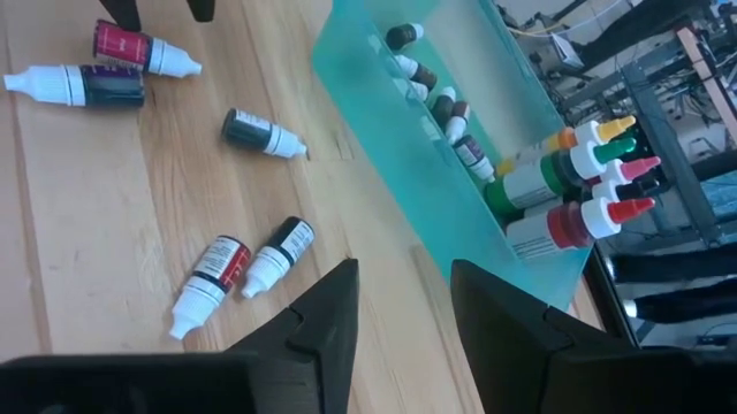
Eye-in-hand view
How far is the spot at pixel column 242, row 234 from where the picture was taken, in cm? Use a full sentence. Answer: The estimated depth of the spot at pixel column 242, row 234 from the camera is 20.0 cm.
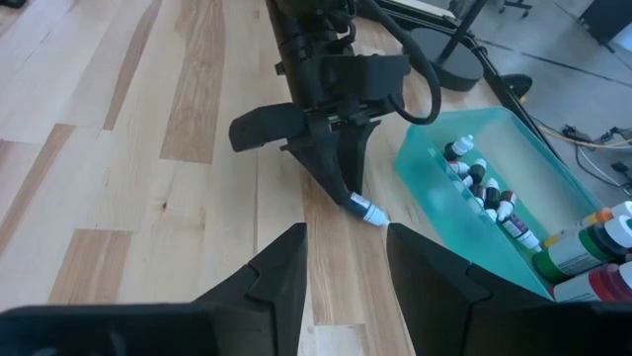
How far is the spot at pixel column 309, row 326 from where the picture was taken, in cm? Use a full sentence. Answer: The estimated depth of the spot at pixel column 309, row 326 from the camera is 24.4 cm.
